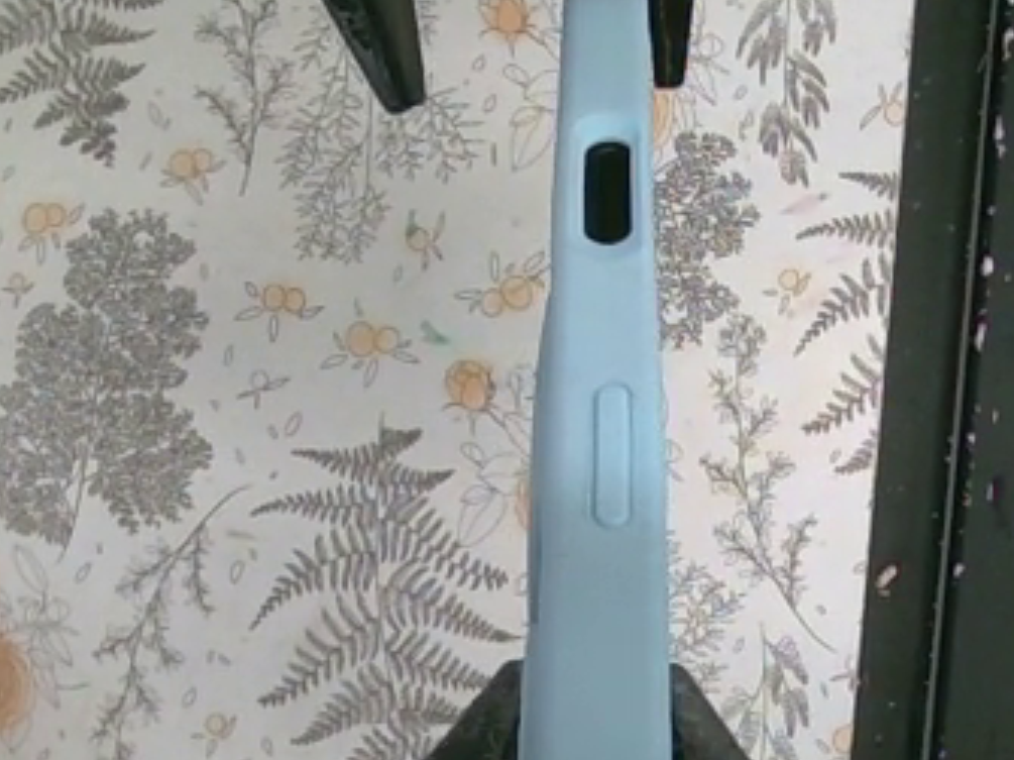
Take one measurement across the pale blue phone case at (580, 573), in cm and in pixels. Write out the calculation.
True size ≈ 1.3 cm
Endpoints: (531, 573), (667, 573)
Size in the image = 667 - 531 = 136 px
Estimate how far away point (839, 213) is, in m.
0.440
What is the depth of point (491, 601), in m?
0.446
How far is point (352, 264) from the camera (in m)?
0.443
